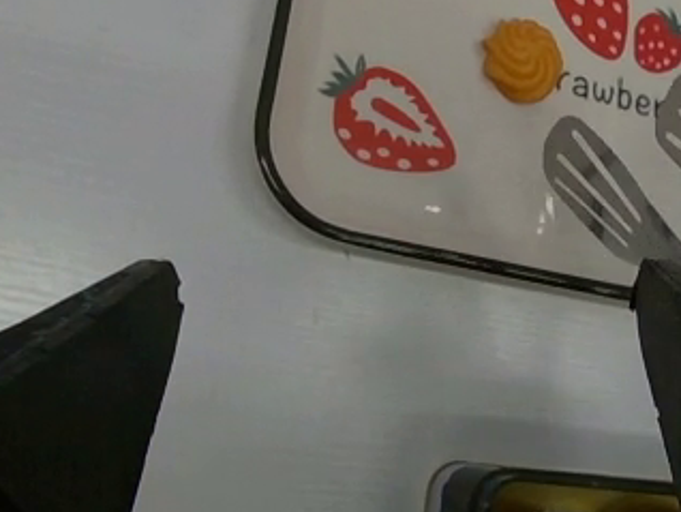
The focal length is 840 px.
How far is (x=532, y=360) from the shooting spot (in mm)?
377

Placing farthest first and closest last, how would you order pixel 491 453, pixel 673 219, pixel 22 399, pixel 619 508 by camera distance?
pixel 673 219 → pixel 491 453 → pixel 619 508 → pixel 22 399

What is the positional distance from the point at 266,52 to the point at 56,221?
0.356 ft

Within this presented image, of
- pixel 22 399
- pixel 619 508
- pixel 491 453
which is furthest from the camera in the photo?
pixel 491 453

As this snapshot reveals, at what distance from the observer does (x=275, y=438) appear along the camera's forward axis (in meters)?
0.340

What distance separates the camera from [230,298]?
0.341 meters

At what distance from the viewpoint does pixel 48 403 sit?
107mm

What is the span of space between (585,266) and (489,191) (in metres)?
0.060

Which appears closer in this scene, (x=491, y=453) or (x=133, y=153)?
(x=133, y=153)

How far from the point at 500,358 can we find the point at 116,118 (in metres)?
0.190

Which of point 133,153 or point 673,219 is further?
point 673,219

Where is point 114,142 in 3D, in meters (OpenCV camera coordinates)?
(-0.087, -0.045, 0.336)

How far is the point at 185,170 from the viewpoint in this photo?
13.48 inches

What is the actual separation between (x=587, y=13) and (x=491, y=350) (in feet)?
0.582

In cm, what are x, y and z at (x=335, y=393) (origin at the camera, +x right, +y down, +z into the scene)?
(-0.1, 5.5, 34.9)

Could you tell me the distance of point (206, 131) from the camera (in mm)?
346

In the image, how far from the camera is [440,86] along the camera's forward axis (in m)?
0.377

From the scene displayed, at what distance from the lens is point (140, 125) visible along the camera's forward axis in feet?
1.115

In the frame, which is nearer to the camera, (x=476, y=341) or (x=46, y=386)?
(x=46, y=386)

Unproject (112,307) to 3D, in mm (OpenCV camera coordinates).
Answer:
(-32, 7, 126)

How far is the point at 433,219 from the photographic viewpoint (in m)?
0.368

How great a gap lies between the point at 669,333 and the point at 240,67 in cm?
26.0

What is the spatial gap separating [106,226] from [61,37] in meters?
0.077
